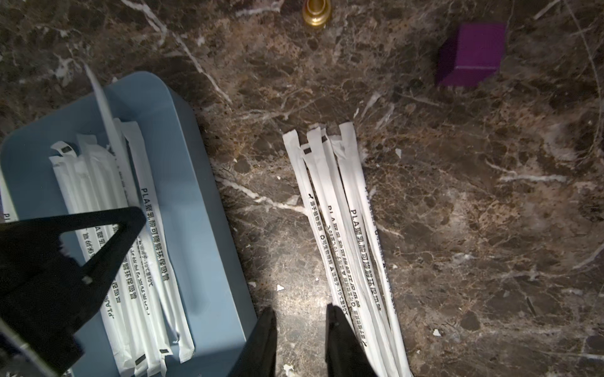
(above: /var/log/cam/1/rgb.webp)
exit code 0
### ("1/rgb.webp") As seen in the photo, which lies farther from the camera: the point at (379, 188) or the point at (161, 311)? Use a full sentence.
Between the point at (379, 188) and the point at (161, 311), the greater distance from the camera belongs to the point at (161, 311).

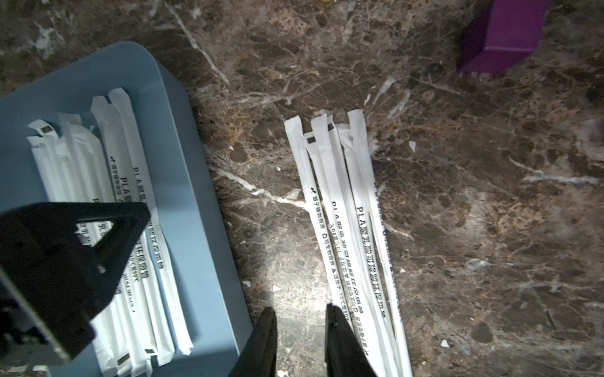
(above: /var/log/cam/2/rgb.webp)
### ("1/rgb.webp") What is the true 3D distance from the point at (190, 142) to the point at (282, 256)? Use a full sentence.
The segment joining the point at (190, 142) and the point at (282, 256) has a length of 0.13 m.

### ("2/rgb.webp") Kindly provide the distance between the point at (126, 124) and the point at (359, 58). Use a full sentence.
A string stretched from the point at (126, 124) to the point at (359, 58) would measure 0.21 m.

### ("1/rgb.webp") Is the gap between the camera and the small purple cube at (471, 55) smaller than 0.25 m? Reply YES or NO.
YES

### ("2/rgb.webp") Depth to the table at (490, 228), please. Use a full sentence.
The depth of the table at (490, 228) is 0.17 m.

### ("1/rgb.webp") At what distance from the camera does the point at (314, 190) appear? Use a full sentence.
The point at (314, 190) has a depth from the camera of 0.20 m.

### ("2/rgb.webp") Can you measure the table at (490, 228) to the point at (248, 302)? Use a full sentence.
In the real scene, the table at (490, 228) and the point at (248, 302) are separated by 0.21 m, point to point.

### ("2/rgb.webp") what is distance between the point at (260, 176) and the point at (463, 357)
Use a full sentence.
The point at (260, 176) and the point at (463, 357) are 0.22 m apart.

